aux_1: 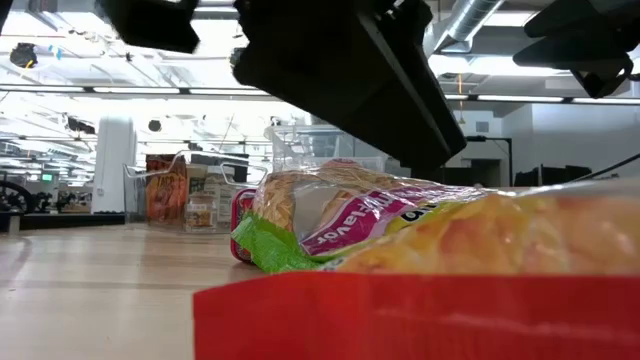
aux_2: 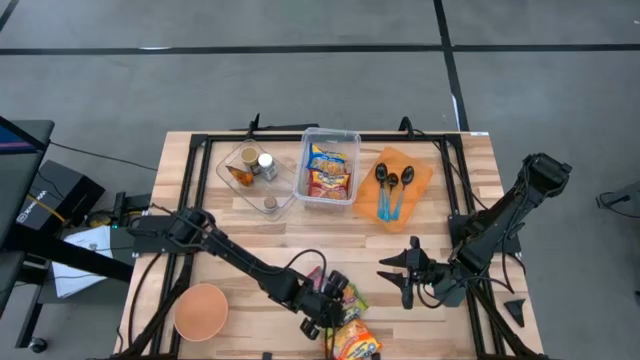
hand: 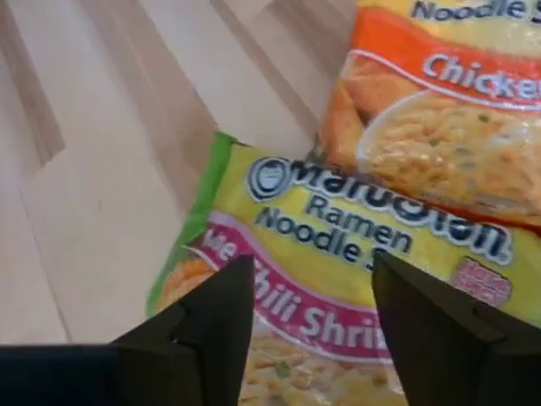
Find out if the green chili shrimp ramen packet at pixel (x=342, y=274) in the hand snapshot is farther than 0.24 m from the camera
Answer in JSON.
{"value": false}

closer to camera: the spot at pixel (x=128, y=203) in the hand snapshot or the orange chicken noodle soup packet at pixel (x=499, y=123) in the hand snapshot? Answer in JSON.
{"value": "orange chicken noodle soup packet at pixel (x=499, y=123) in the hand snapshot"}

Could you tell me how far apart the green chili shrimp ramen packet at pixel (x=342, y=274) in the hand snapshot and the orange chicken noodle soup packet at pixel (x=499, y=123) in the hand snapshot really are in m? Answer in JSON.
{"value_m": 0.074}

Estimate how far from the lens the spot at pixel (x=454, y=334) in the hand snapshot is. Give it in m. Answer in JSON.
{"value_m": 0.064}

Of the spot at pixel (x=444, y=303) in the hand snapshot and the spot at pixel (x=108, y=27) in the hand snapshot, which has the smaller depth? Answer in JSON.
{"value": "spot at pixel (x=444, y=303) in the hand snapshot"}

